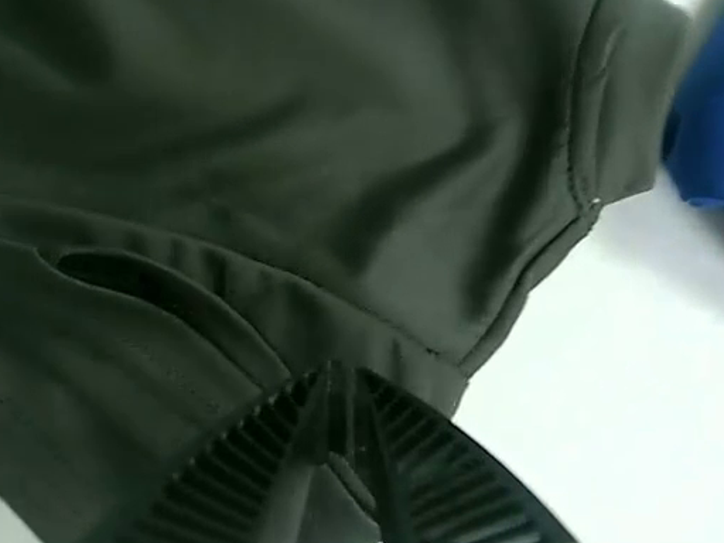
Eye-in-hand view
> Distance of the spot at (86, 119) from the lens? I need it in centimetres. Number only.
16
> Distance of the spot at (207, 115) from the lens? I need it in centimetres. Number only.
17
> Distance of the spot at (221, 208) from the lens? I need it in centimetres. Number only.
17
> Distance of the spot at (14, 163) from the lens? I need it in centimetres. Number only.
16
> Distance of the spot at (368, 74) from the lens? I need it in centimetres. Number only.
17
